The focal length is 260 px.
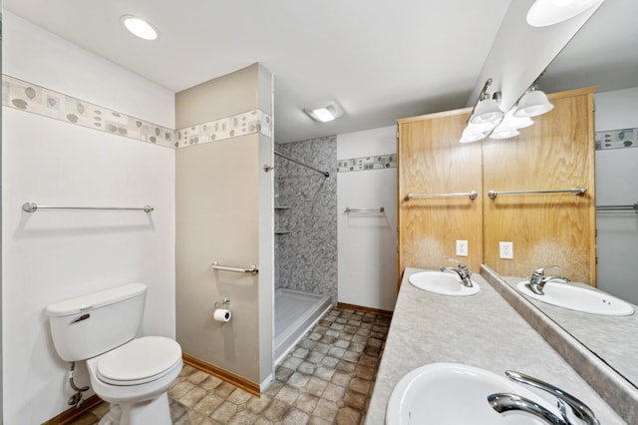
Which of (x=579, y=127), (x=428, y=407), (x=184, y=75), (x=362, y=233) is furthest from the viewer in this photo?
(x=362, y=233)

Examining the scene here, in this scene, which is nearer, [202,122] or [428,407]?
[428,407]

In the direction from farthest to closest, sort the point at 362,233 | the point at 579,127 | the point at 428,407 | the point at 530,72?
the point at 362,233
the point at 530,72
the point at 579,127
the point at 428,407

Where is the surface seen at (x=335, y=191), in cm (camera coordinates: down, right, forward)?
(-26, 20, 319)

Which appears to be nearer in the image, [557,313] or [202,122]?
[557,313]

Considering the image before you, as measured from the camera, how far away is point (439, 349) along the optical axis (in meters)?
1.03

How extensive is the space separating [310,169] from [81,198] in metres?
2.20

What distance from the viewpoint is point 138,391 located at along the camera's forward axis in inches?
52.8

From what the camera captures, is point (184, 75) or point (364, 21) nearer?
point (364, 21)

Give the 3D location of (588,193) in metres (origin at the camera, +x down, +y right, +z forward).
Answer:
(-0.07, 1.01, 0.97)

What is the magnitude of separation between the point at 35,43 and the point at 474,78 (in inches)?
109

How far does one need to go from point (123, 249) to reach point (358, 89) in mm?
2120

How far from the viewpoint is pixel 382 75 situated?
6.28 ft

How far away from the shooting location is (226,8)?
135cm

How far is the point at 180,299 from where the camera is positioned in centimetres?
211

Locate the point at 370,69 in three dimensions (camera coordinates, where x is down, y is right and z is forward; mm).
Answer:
(-1009, 362, 1840)

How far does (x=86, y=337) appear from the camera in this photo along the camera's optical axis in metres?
1.51

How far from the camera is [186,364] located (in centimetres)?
208

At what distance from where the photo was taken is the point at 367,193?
9.88ft

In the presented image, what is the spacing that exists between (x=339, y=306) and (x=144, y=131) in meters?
2.63

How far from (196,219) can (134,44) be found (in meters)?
1.18

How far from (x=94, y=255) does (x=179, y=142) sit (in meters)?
1.01

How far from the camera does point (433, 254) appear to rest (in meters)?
2.08
